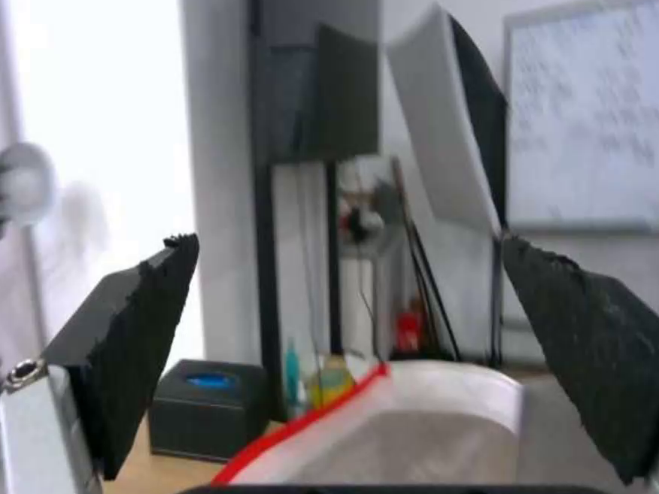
Out of the point at x=201, y=58 and the point at x=519, y=361, the one further from the camera is the point at x=519, y=361.
Out of the point at x=546, y=168 and the point at x=332, y=62, the one further from the camera is the point at x=546, y=168.
Out of the point at x=652, y=13 and the point at x=515, y=314, the one further from the camera is the point at x=515, y=314.
The z-distance from the camera to the point at x=547, y=146 is 2.38 meters.
